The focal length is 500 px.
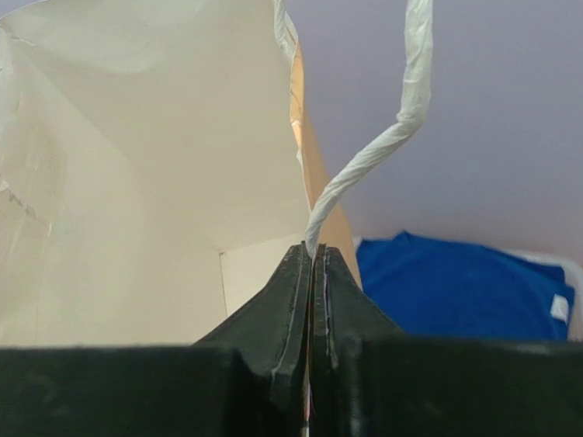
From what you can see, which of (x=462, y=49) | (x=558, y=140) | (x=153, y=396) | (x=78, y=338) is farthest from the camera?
(x=558, y=140)

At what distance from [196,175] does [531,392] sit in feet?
0.998

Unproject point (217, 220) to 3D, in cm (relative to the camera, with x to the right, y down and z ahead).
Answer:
(-5.2, 0.1, 35.9)

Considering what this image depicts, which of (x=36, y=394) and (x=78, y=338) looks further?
(x=78, y=338)

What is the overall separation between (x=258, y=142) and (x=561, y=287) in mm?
507

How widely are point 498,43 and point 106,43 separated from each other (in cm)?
44.0

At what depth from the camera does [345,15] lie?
538 mm

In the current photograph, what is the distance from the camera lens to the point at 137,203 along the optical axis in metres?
0.301

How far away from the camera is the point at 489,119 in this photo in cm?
59.4

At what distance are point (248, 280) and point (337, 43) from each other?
324 mm

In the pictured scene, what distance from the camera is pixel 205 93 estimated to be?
271 millimetres

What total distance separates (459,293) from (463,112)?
0.747 ft

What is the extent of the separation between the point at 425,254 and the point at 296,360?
644mm

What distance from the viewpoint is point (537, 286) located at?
628 millimetres

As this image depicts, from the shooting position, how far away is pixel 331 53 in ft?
1.882

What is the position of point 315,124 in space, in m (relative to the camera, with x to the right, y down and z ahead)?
(0.032, -0.122, 0.645)

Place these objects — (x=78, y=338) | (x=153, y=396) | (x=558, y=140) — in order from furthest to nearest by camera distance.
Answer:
(x=558, y=140) → (x=78, y=338) → (x=153, y=396)

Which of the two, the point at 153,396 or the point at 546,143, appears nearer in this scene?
the point at 153,396

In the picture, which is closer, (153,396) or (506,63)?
(153,396)

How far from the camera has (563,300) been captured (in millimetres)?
616

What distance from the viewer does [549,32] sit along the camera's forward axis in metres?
0.508

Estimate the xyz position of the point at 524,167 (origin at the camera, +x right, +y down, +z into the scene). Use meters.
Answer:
(0.302, -0.066, 0.632)

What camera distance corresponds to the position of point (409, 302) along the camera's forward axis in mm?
639
